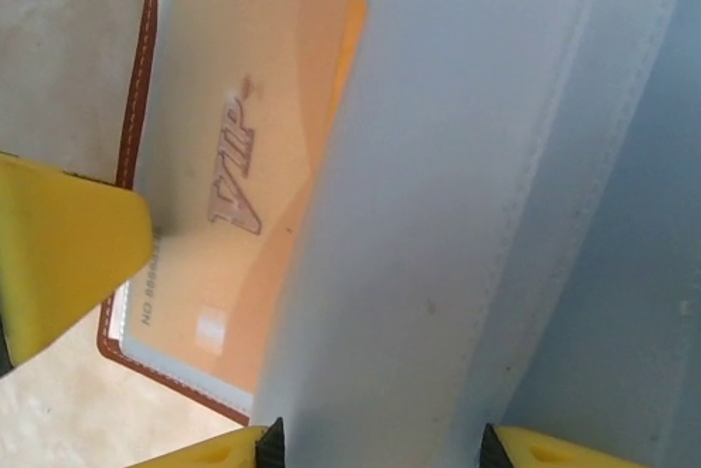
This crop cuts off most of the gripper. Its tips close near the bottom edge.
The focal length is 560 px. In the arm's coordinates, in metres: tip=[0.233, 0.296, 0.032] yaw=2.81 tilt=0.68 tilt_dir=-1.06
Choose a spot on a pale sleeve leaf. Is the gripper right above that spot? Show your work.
Pale sleeve leaf: at (449, 251)
Spot straight below the gripper: (388, 449)
Gap right in the picture ≈ 0.011 m
Gap up in the picture ≈ 0.033 m
Picture right, in the arm's axes = (cos(yaw), sin(yaw)) = (cos(2.81), sin(2.81)) = (-0.946, 0.326)
Picture up, in the arm's axes = (-sin(yaw), cos(yaw)) = (-0.326, -0.946)
Move = gap right × picture right + gap up × picture up = 0.011 × (-0.946, 0.326) + 0.033 × (-0.326, -0.946) = (-0.021, -0.028) m
New position = tip + move = (0.233, 0.296) + (-0.021, -0.028) = (0.212, 0.268) m
Distance to move = √((-0.021)² + (-0.028)²) = 0.035 m
Lined up (within 0.02 m)? 0.035 ≥ 0.02, so no
